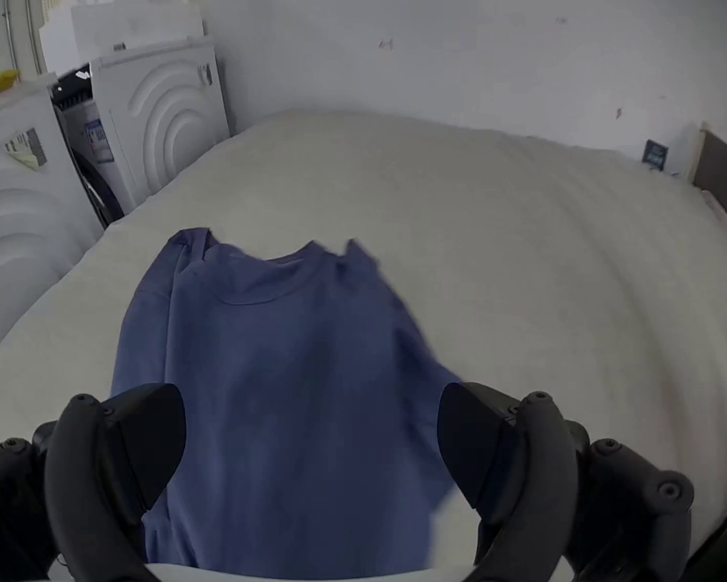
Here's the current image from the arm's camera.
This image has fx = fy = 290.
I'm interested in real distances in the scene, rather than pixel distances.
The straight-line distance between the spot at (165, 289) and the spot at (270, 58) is 1.00 m.
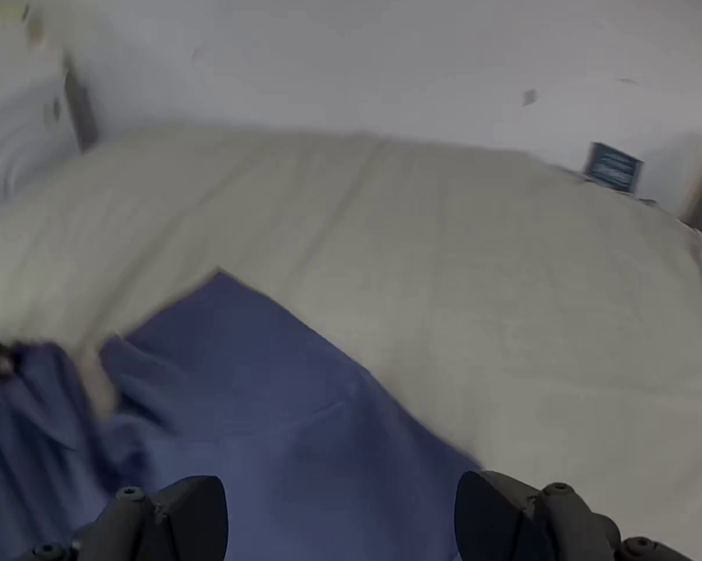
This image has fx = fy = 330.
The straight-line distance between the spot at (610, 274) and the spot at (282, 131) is 0.82 m.
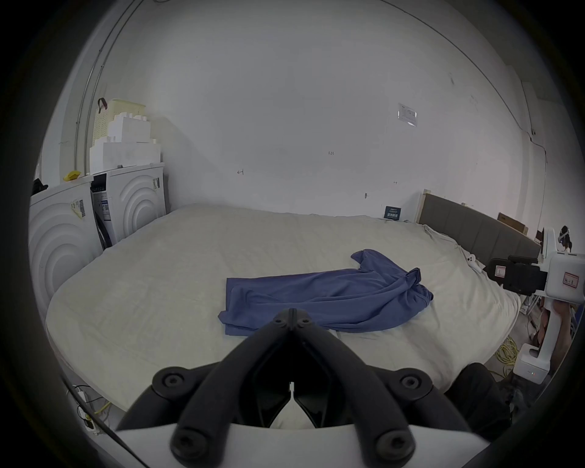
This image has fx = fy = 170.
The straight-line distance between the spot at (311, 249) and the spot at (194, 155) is 1.13 m.
